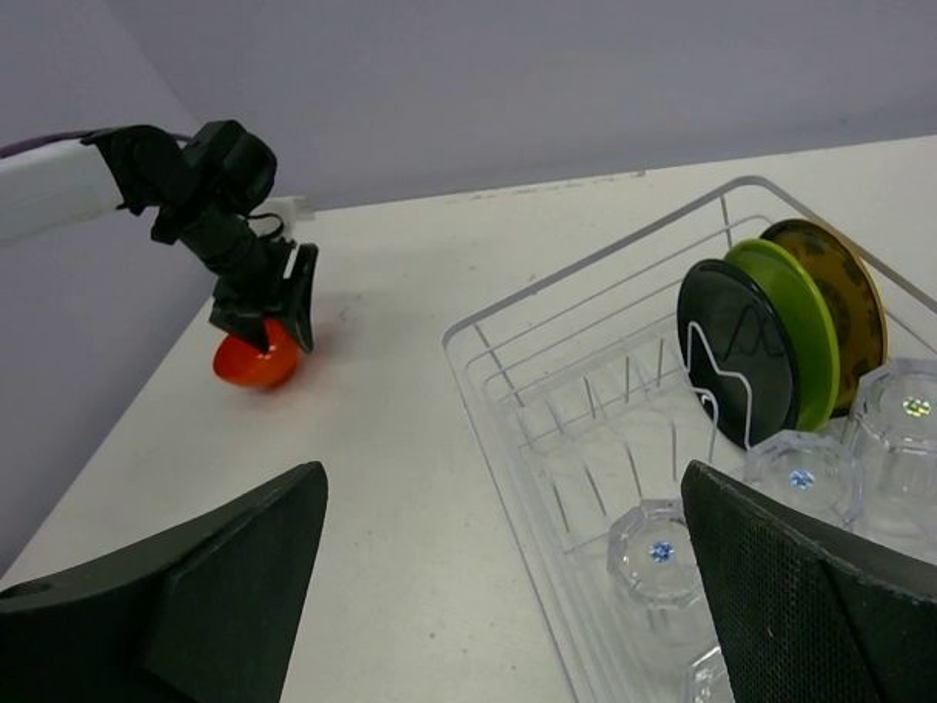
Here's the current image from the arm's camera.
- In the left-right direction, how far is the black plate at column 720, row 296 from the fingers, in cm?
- right by 15.6 centimetres
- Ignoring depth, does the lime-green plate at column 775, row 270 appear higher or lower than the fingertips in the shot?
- higher
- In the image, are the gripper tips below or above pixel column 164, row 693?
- above
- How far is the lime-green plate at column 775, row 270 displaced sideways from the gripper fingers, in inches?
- right by 7.3 inches
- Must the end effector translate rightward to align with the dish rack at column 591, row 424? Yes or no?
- yes
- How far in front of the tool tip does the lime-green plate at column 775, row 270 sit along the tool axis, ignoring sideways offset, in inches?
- 9.3 inches
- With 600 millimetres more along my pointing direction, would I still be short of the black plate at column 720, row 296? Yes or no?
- no
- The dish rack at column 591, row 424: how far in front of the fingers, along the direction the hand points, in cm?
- 23.8 centimetres
